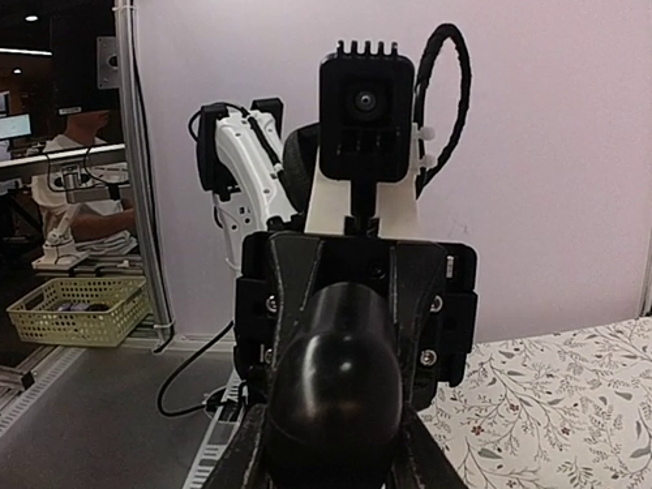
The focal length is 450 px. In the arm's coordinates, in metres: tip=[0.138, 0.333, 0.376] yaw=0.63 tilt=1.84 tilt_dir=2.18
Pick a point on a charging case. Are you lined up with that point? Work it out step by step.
Charging case: at (335, 404)
Spot straight below the gripper: (329, 419)
Offset right in the image ~ 0.002 m
Offset up in the image ~ -0.024 m, ignoring height (the point only appears above the landing spot because of the viewpoint)
Image right, in the arm's axes = (cos(yaw), sin(yaw)) = (cos(0.63), sin(0.63)) = (0.808, 0.589)
Image up, in the arm's axes = (-sin(yaw), cos(yaw)) = (-0.589, 0.808)
Move = offset right * image right + offset up * image up = 0.002 * (0.808, 0.589) + (-0.024) * (-0.589, 0.808) = (0.016, -0.018) m
Goal = tip + move = (0.138, 0.333) + (0.016, -0.018) = (0.154, 0.315) m
Length of the move = sqrt(0.016**2 + (-0.018)**2) = 0.024 m
Lined up (within 0.02 m)? 0.024 >= 0.02, so no
